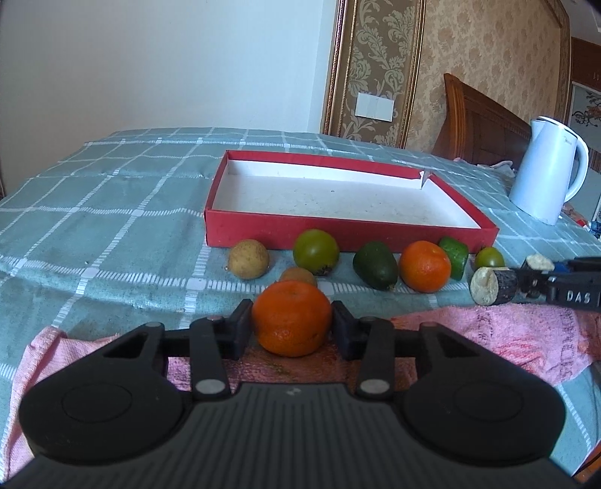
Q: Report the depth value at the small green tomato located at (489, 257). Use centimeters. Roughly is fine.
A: 22 cm.
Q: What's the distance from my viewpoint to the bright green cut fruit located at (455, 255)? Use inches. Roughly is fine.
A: 9 in.
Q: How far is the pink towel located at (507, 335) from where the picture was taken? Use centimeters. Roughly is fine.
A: 15 cm.
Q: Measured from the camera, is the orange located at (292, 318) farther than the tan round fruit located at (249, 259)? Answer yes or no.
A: No.
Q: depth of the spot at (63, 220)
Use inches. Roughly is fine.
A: 9 in.
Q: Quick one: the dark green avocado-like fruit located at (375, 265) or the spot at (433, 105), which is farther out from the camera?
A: The spot at (433, 105).
